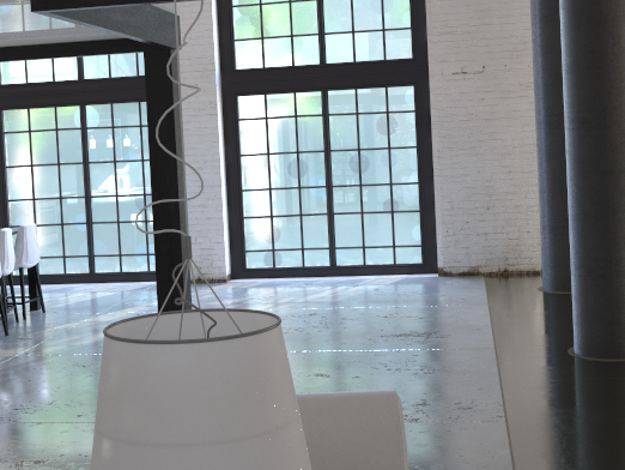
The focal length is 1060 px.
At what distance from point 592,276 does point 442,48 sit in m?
5.01

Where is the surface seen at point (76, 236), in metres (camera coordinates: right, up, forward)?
(-2.94, -0.02, 13.12)

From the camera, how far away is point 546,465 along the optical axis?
210 inches

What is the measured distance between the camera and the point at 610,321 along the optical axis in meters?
7.57

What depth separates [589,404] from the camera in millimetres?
6432

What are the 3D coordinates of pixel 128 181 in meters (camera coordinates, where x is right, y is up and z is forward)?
(-2.26, 0.66, 12.96)

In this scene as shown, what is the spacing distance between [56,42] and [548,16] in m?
5.91

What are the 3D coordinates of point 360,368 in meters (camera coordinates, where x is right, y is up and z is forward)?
(0.34, -0.95, 7.66)

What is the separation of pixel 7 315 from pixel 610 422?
6727mm

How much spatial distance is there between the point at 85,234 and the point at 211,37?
2933 millimetres

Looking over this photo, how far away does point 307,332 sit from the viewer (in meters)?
9.13

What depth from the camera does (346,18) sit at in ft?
40.7

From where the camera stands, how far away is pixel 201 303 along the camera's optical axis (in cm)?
1100

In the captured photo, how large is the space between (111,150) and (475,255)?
4571 mm

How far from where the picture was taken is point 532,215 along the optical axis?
12016 millimetres

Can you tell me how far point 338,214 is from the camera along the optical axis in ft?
41.4

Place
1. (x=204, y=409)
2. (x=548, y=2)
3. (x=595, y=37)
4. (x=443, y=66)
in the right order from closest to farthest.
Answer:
(x=204, y=409)
(x=595, y=37)
(x=548, y=2)
(x=443, y=66)

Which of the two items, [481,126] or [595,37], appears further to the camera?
[481,126]

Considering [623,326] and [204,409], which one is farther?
[623,326]

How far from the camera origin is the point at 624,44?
291 inches

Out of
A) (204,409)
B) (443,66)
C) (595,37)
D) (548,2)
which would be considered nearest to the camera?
(204,409)

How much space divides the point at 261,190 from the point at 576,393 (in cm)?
661
